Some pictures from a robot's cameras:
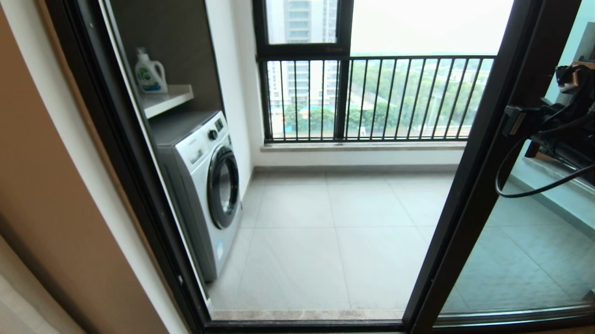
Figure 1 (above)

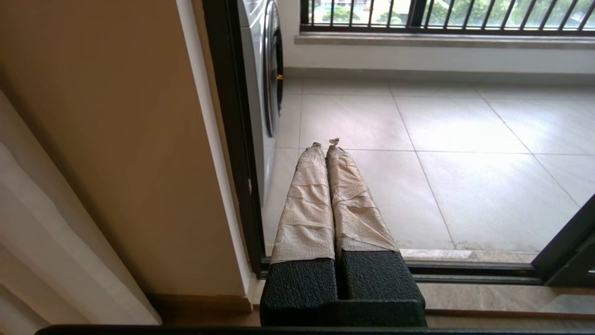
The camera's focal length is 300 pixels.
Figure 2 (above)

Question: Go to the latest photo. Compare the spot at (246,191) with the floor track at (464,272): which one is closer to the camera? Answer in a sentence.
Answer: It looks like the spot at (246,191) is nearer.

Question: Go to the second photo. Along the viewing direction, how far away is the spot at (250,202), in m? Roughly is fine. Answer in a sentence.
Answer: I'd estimate 0.8 metres.

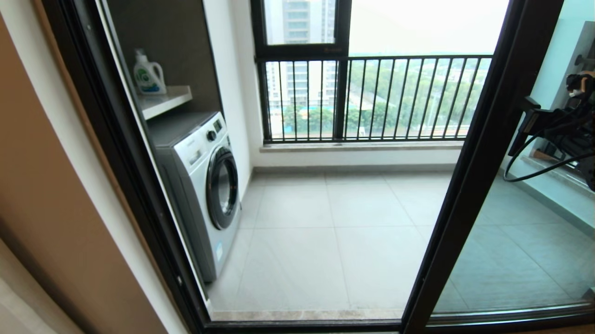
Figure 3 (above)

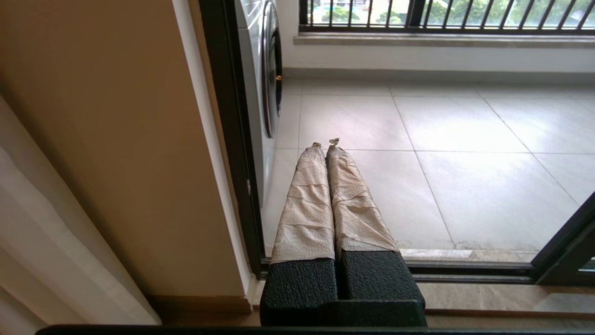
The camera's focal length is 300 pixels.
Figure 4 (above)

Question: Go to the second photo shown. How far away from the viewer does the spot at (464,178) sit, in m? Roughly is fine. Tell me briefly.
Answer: Maybe 1.5 metres.

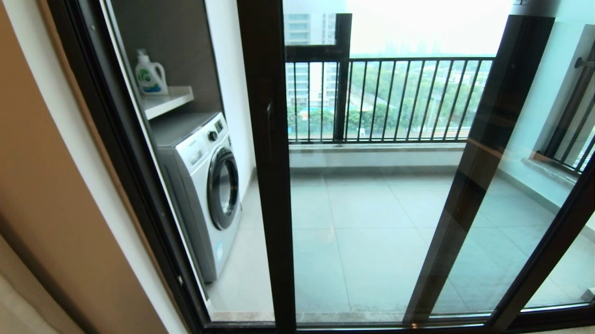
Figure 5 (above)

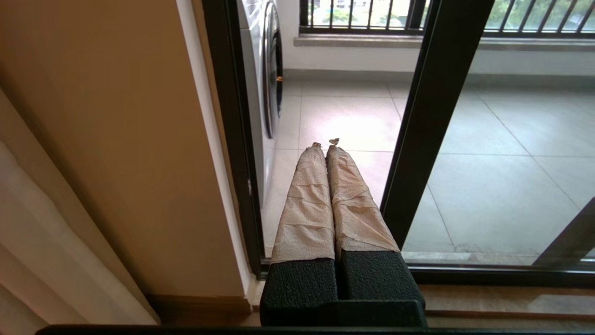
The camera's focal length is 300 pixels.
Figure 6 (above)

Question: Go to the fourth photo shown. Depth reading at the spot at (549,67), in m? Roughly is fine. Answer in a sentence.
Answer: The camera is 2.2 metres from the spot at (549,67).

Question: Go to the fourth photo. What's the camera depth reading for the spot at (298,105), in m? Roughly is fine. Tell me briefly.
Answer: 2.0 metres from the camera.

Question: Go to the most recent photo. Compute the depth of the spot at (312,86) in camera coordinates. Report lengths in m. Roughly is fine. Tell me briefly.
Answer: 2.3 metres.

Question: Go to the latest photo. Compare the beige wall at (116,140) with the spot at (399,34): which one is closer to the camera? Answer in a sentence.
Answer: The beige wall at (116,140) is closer to the camera.

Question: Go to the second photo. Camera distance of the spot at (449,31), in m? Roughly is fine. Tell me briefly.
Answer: 2.2 metres or so.

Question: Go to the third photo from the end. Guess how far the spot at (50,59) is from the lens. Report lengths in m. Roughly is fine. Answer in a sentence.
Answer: The camera is 0.4 metres from the spot at (50,59).

